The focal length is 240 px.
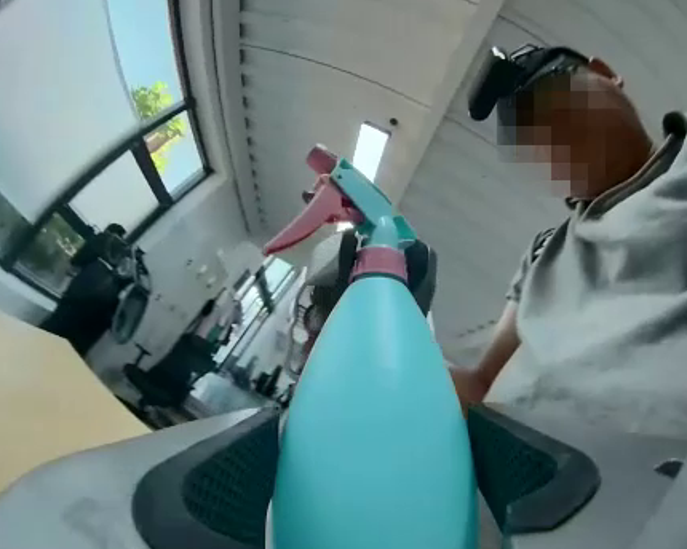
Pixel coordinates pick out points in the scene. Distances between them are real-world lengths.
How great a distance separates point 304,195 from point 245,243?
7.204ft

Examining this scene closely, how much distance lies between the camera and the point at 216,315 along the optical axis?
3481mm

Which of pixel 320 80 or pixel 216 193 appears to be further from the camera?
pixel 216 193

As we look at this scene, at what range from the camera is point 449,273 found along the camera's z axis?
2533 mm

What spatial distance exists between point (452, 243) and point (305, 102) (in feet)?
6.048

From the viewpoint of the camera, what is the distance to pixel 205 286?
2.747m

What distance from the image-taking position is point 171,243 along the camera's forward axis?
232.2 centimetres

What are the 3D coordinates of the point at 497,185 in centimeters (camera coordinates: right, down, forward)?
(113.4, -68.7, 154.8)

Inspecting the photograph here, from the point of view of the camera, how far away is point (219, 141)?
2298 millimetres

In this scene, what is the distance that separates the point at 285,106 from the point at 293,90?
0.634ft

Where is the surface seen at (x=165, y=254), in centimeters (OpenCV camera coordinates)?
(-184.2, -22.6, 224.9)

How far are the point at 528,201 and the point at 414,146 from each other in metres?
0.958

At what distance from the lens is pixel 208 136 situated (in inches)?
90.40

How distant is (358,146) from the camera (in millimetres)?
1535

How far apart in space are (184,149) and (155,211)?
738 mm

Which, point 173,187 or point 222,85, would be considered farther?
point 173,187

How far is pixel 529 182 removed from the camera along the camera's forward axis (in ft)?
4.548

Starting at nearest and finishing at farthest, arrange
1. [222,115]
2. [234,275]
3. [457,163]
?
[457,163] < [222,115] < [234,275]

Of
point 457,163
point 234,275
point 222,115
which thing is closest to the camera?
point 457,163

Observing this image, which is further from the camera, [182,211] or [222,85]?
[182,211]

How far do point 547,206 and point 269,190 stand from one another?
302.7 cm

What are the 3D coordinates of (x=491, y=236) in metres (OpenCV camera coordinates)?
(1.297, -0.352, 1.897)

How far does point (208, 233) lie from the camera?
298.3cm
